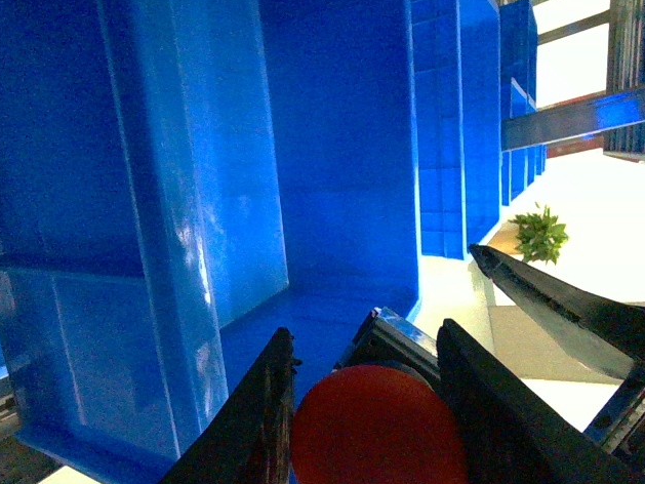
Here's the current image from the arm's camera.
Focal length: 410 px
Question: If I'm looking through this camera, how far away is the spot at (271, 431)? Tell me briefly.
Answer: Looks like 7.3 centimetres.

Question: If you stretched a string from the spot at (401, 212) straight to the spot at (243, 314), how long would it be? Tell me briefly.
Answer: About 20.9 centimetres, straight-line.

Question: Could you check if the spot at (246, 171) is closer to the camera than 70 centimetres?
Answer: yes

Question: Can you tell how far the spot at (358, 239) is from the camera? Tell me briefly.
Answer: Roughly 48.9 centimetres from the viewpoint.

